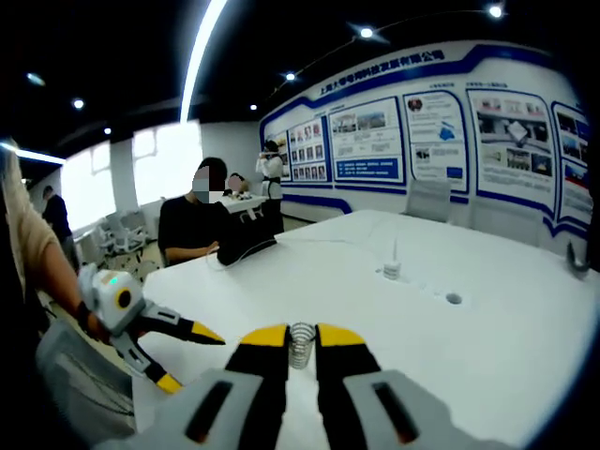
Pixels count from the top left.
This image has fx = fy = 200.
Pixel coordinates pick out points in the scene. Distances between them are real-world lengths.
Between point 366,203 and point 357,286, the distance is 2326 mm.
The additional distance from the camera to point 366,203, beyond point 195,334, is 2371 mm.
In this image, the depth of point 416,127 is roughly 1629 mm.
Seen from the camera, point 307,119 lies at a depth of 2981 mm.
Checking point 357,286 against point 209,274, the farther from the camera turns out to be point 209,274.
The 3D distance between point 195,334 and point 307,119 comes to 3464 mm.
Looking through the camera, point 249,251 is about 650 mm away.
